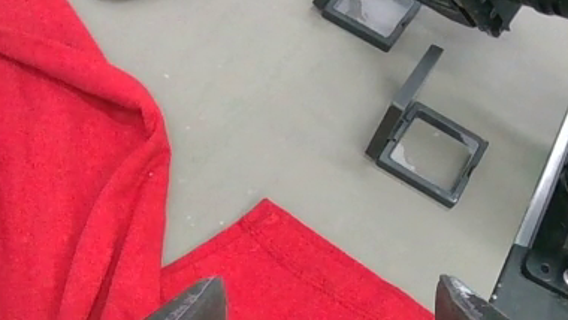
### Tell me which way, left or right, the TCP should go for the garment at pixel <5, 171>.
Relative to the end effector, the garment at pixel <5, 171> falls on the left.

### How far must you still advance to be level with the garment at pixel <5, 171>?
Measured along the approach axis, the fingertips are short of the garment at pixel <5, 171> by 7.9 inches.

